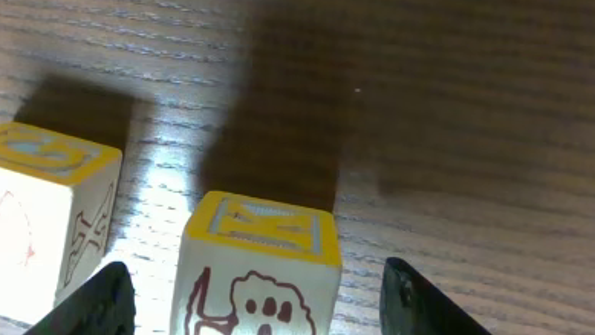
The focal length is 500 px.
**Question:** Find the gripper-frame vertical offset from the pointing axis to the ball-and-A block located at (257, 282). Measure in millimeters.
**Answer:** up 8 mm

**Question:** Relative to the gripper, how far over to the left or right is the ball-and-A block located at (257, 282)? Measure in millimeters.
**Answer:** right 2 mm

